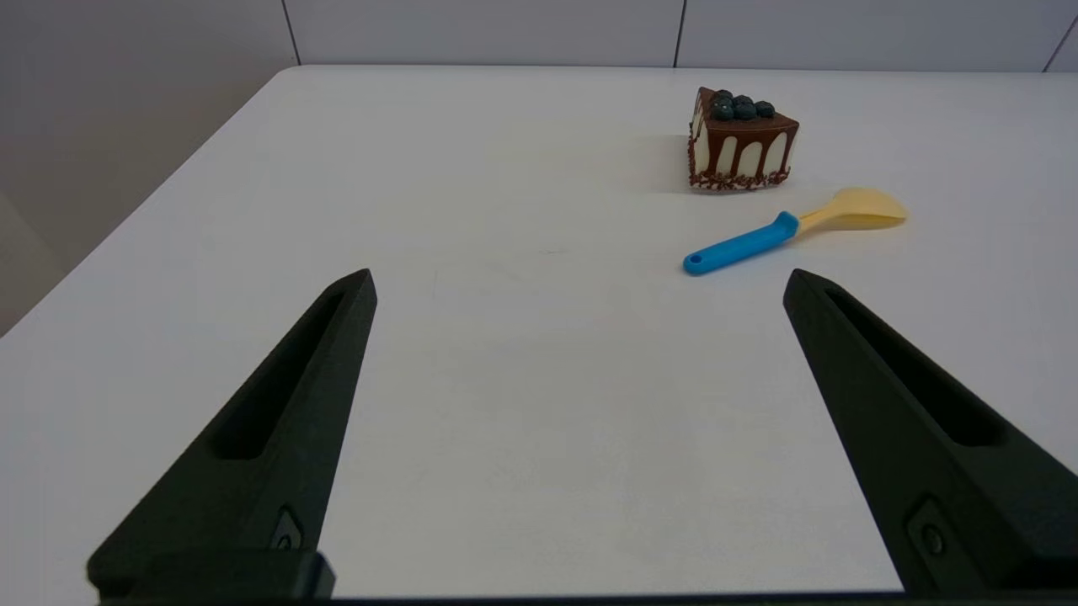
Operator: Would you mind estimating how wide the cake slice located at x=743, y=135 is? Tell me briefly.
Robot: Around 7.1 centimetres, I'd say.
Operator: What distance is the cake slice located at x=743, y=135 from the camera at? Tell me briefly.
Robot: Roughly 35.8 centimetres from the viewpoint.
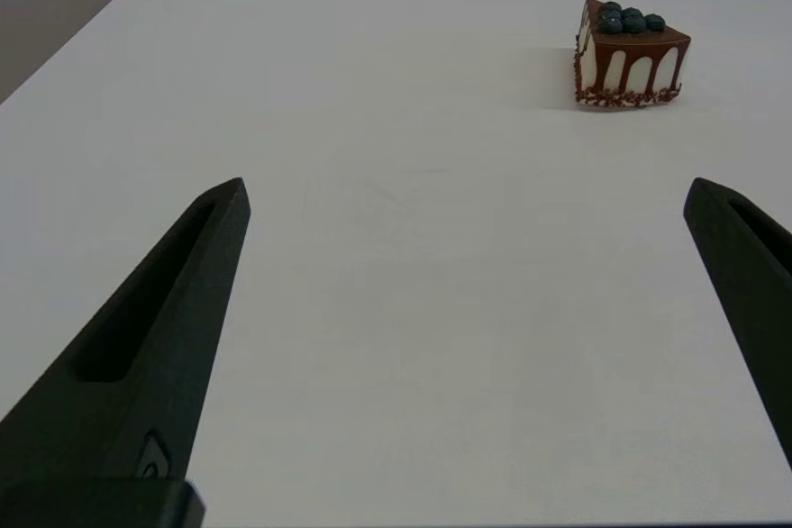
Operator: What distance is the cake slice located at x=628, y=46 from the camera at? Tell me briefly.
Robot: Roughly 36.2 centimetres from the viewpoint.
